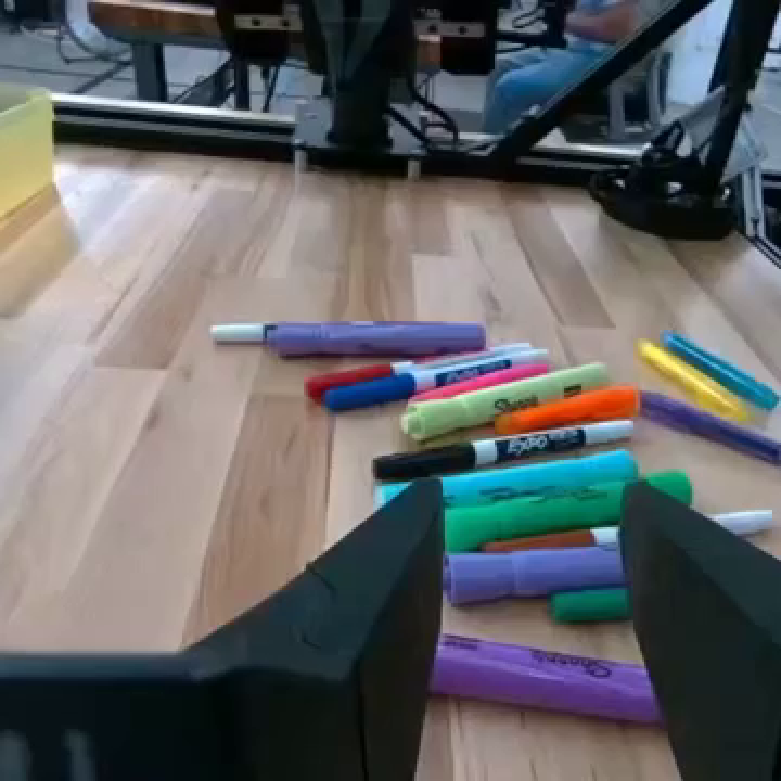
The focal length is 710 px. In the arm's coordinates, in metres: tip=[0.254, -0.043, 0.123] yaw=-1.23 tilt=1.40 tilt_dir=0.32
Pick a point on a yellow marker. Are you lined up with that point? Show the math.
Yellow marker: at (710, 393)
Going straight down, the gripper lands: below the picture
Offset right in the picture ≈ 0.135 m
Offset up in the picture ≈ 0.266 m
Picture right, in the arm's axes = (cos(yaw), sin(yaw)) = (cos(-1.23), sin(-1.23)) = (0.334, -0.942)
Picture up, in the arm's axes = (-sin(yaw), cos(yaw)) = (0.942, 0.334)
Move = offset right * picture right + offset up * picture up = 0.135 * (0.334, -0.942) + 0.266 * (0.942, 0.334) = (0.296, -0.038) m
Goal = tip + move = (0.254, -0.043) + (0.296, -0.038) = (0.550, -0.081) m
Distance to move = sqrt(0.296^2 + (-0.038)^2) = 0.298 m
Lined up (within 0.02 m)? 0.298 >= 0.02, so no
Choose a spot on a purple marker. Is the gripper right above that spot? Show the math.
Purple marker: at (484, 671)
Going straight down, the gripper lands: below the picture
Offset right in the picture ≈ 0.005 m
Offset up in the picture ≈ 0.068 m
Picture right, in the arm's axes = (cos(yaw), sin(yaw)) = (cos(-1.23), sin(-1.23)) = (0.334, -0.942)
Picture up, in the arm's axes = (-sin(yaw), cos(yaw)) = (0.942, 0.334)
Move = offset right * picture right + offset up * picture up = 0.005 * (0.334, -0.942) + 0.068 * (0.942, 0.334) = (0.066, 0.018) m
Goal = tip + move = (0.254, -0.043) + (0.066, 0.018) = (0.320, -0.025) m
Distance to move = sqrt(0.066^2 + 0.018^2) = 0.068 m
Lined up (within 0.02 m)? 0.068 >= 0.02, so no
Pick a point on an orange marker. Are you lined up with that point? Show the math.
Orange marker: at (615, 402)
Going straight down, the gripper lands: below the picture
Offset right in the picture ≈ 0.075 m
Offset up in the picture ≈ 0.245 m
Picture right, in the arm's axes = (cos(yaw), sin(yaw)) = (cos(-1.23), sin(-1.23)) = (0.334, -0.942)
Picture up, in the arm's axes = (-sin(yaw), cos(yaw)) = (0.942, 0.334)
Move = offset right * picture right + offset up * picture up = 0.075 * (0.334, -0.942) + 0.245 * (0.942, 0.334) = (0.256, 0.011) m
Goal = tip + move = (0.254, -0.043) + (0.256, 0.011) = (0.510, -0.032) m
Distance to move = sqrt(0.256^2 + 0.011^2) = 0.256 m
Lined up (within 0.02 m)? 0.256 >= 0.02, so no
